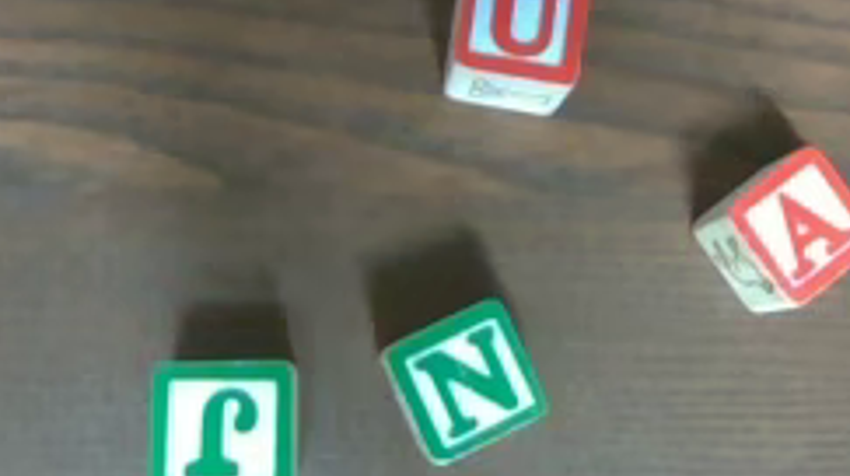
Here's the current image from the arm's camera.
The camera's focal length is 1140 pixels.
A tray lid slides in from the camera's right side. Which is hidden first: the red-lettered cube located at (788, 232) or the green-faced cube located at (222, 397)?
(A) the red-lettered cube
(B) the green-faced cube
A
If every pixel's y is replaced by the image height minus y, which side of the green-faced cube located at (222, 397) does the red-lettered cube located at (788, 232) land on, left or right?
(A) right
(B) left
A
Turn the image a quarter turn counterclockwise. Which of the green-faced cube located at (222, 397) or the red-lettered cube located at (788, 232) would then be further left?
(A) the red-lettered cube
(B) the green-faced cube
A
